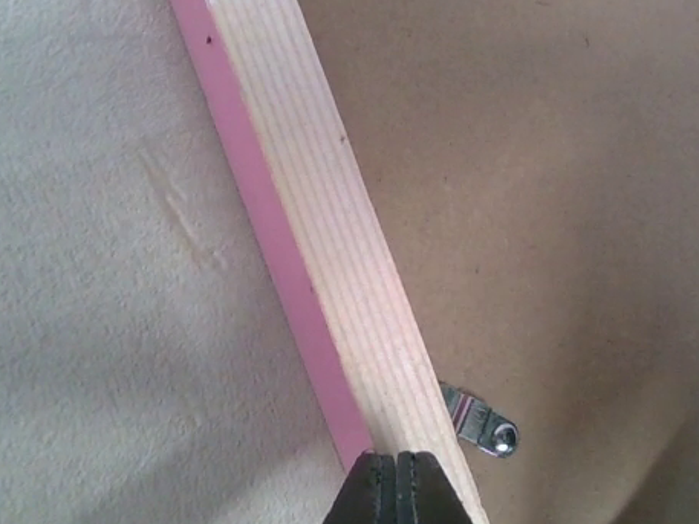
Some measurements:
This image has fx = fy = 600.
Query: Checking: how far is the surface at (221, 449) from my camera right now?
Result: 10.5 cm.
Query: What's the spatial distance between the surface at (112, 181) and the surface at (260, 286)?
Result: 3.1 cm.
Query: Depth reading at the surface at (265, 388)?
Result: 11.0 cm.
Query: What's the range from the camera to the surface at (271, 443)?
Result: 10.8 cm.
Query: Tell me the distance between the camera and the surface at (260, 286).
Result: 11.2 cm.
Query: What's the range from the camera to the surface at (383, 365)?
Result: 9.5 cm.
